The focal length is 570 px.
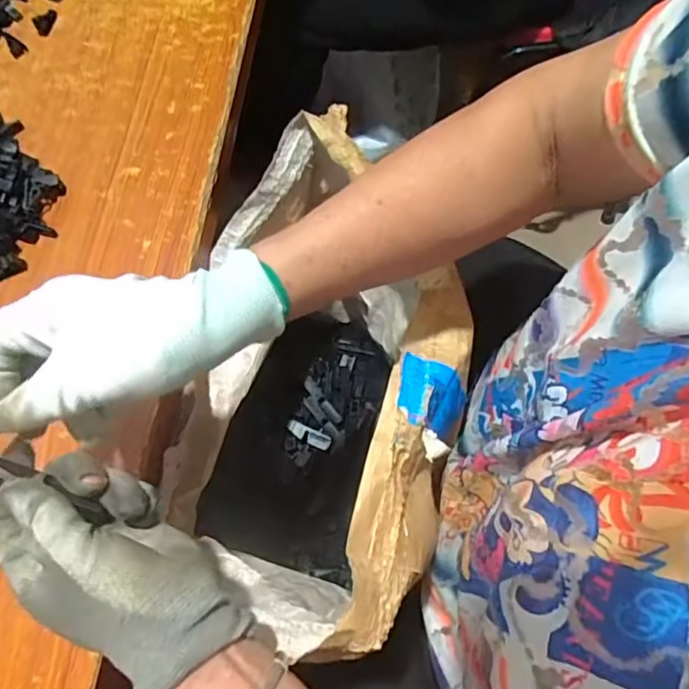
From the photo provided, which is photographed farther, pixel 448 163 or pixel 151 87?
pixel 151 87

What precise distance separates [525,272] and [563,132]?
25.4cm

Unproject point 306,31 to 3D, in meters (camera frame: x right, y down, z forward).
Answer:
(-0.053, -0.436, 0.796)

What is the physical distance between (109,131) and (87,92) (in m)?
0.054

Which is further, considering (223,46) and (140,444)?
(223,46)

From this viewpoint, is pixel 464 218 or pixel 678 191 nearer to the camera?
pixel 678 191

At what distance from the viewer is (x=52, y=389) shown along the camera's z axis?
0.281 metres

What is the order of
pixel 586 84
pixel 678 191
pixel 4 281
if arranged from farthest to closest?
pixel 4 281 → pixel 586 84 → pixel 678 191

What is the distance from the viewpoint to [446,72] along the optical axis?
0.853 meters

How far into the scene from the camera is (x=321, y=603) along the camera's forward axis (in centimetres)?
51.6

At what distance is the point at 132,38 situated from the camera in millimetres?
560

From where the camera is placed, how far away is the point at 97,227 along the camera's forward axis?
0.479 metres

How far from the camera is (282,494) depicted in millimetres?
628

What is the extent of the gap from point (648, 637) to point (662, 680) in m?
0.014

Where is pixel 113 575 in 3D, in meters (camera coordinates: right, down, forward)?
(-0.110, 0.110, 0.273)

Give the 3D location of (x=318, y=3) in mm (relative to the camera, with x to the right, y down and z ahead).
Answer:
(-35, -455, 764)

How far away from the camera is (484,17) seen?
777 millimetres

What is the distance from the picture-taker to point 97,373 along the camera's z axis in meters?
0.282

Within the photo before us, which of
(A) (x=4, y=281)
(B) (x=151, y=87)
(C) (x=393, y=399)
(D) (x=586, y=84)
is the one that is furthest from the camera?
(B) (x=151, y=87)

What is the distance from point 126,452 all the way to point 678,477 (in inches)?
13.58

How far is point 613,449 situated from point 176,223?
0.378m

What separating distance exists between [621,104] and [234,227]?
1.043 feet

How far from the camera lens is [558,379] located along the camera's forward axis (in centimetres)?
28.2
